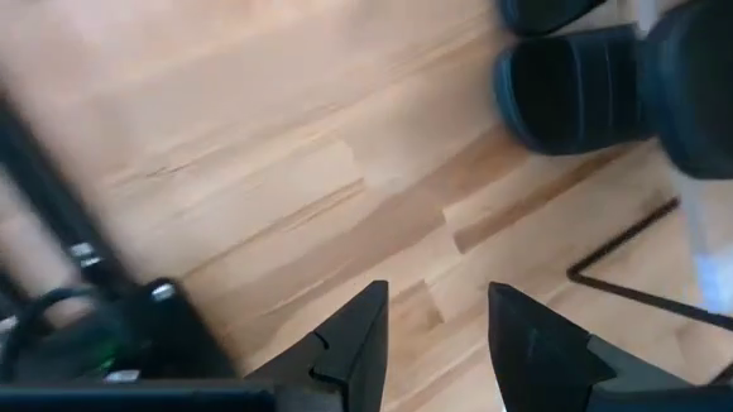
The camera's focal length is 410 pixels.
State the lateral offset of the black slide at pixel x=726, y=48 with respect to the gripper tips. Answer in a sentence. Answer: I need to move sideways to line up with the black slide at pixel x=726, y=48, and the move is 149 mm to the right.
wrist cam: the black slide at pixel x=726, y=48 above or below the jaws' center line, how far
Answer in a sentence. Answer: On the wrist cam picture, the black slide at pixel x=726, y=48 is away from where the fingers aim, vertically, by 72 mm up.
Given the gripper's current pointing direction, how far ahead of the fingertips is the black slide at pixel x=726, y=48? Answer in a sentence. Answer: Along the gripper's pointing direction, the black slide at pixel x=726, y=48 lies ahead of the fingertips by 126 mm.
